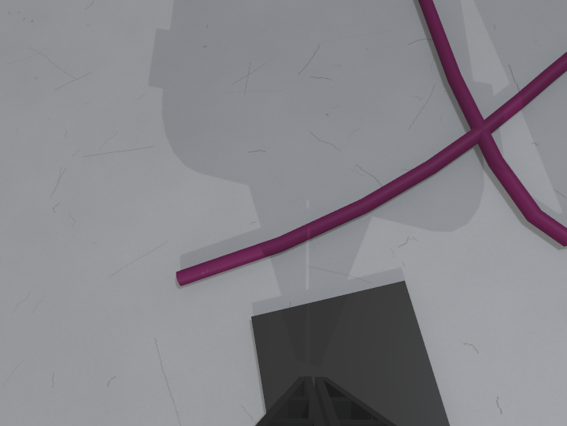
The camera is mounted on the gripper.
**Depth reading at the tile located at [353, 353]?**
0.142 m

**Q: distance between the tile located at [353, 353] and the point at [479, 373]?**
0.034 m

**From the camera, how far is the point at [479, 373]?**
0.137 m

**camera to the point at [175, 297] distance pls**
0.162 m

**the depth at the point at [218, 319]?**
0.156 m

**Estimate the distance that separates the point at [146, 233] and the point at [93, 74].**
0.081 m

**Can you tell how far the point at [146, 233] is from the camera?**
0.174 m

